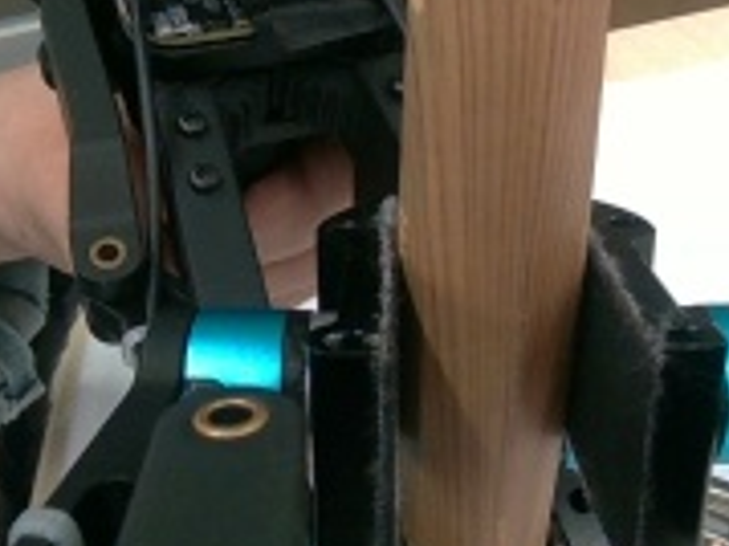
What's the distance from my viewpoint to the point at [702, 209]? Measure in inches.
Estimated at 14.5 in.
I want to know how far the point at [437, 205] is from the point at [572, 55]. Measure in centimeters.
Straight line: 1.8 cm.
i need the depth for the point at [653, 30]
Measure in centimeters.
About 53.5 cm from the camera.
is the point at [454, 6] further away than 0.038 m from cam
yes
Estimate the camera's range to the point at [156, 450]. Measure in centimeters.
About 6.4 cm from the camera.
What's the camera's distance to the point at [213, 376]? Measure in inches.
Around 3.1 in.
